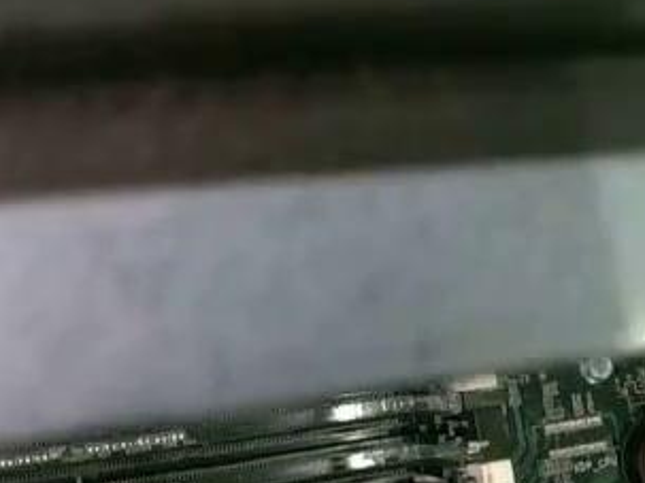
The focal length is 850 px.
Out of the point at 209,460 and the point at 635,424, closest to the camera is the point at 209,460.
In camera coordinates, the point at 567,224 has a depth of 2.9 centimeters.
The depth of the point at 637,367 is 21.1 centimeters.
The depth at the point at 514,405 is 19.8 centimeters.
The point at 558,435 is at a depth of 20.0 centimeters.
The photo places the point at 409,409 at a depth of 18.4 centimeters.
